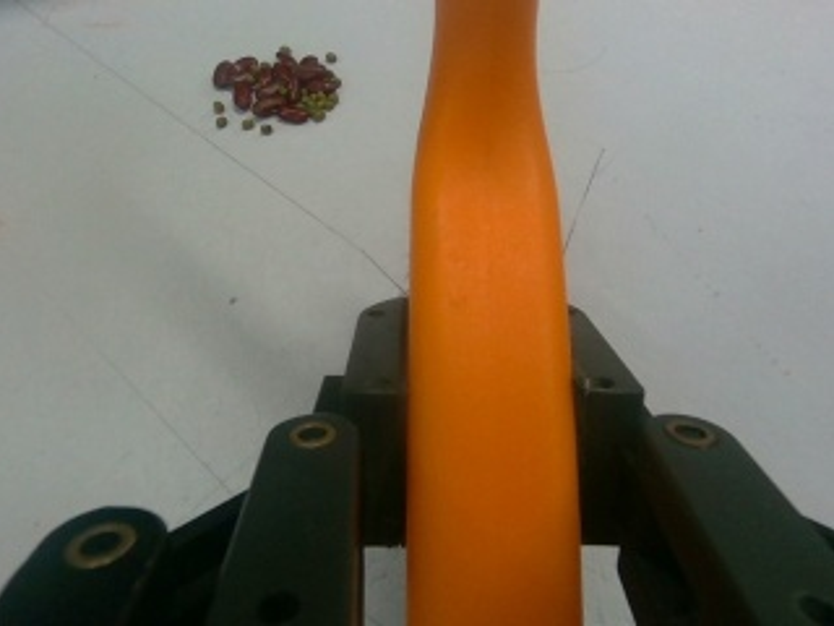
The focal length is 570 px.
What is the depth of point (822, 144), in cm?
24.5
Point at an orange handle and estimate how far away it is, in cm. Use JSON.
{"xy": [491, 536], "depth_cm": 7.0}
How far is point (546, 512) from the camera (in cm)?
7.0
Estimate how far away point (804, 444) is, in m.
0.18
